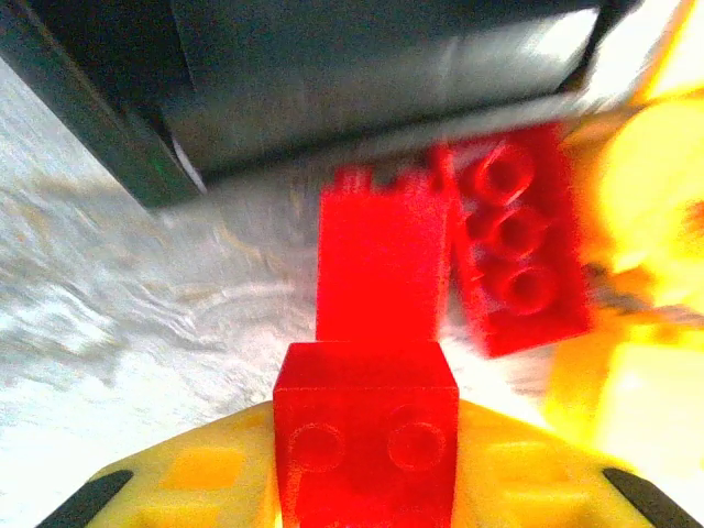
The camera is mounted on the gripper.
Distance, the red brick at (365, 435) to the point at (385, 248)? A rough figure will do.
5 cm.
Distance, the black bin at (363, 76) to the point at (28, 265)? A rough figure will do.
12 cm.
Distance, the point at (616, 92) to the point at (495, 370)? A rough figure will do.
9 cm.
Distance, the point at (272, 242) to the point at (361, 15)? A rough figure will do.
7 cm.
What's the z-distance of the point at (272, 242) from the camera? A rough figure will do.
14 cm.
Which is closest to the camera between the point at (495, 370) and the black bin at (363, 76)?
The black bin at (363, 76).
